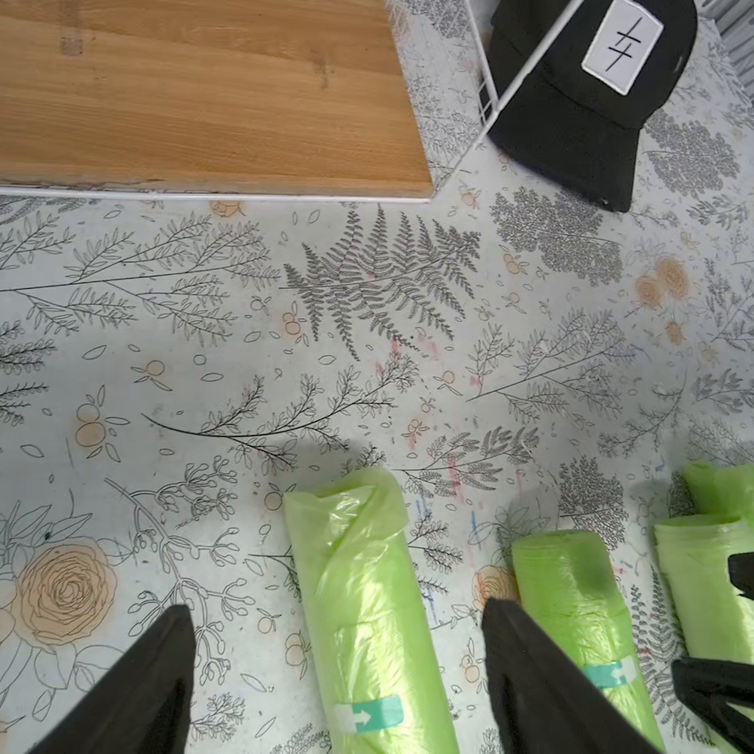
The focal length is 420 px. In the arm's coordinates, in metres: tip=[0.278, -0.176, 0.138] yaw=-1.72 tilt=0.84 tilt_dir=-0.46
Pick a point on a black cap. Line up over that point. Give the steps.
Black cap: at (573, 124)
Where the gripper would land: (251, 568)
Error right in the picture ≈ 0.245 m
Error up in the picture ≈ 0.319 m
Picture right, in the arm's axes = (cos(yaw), sin(yaw)) = (cos(-1.72), sin(-1.72)) = (-0.149, -0.989)
Picture up, in the arm's axes = (-sin(yaw), cos(yaw)) = (0.989, -0.149)
Move = error right × picture right + error up × picture up = 0.245 × (-0.149, -0.989) + 0.319 × (0.989, -0.149) = (0.279, -0.290) m
Goal = tip + move = (0.278, -0.176) + (0.279, -0.290) = (0.557, -0.466) m
Distance to move = √(0.279² + (-0.290)²) = 0.402 m
Lined up to begin with (within 0.02 m)? 0.402 ≥ 0.02, so no
